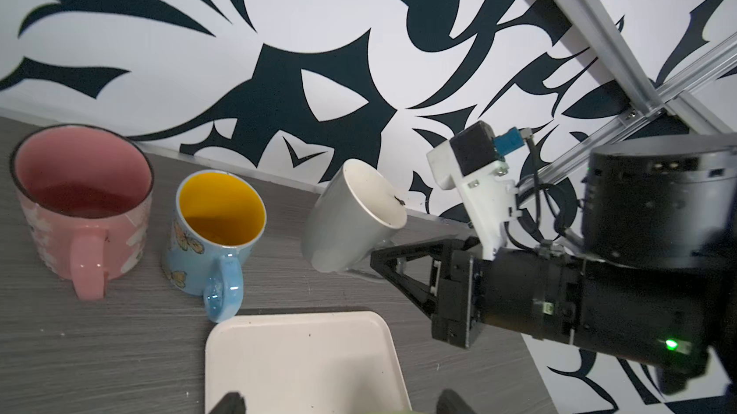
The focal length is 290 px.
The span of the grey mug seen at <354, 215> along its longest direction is 4.5 inches.
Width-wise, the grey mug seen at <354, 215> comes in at 2.6 inches.
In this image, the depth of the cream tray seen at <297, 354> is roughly 14.6 inches.
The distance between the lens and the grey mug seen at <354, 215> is 9.9 inches.
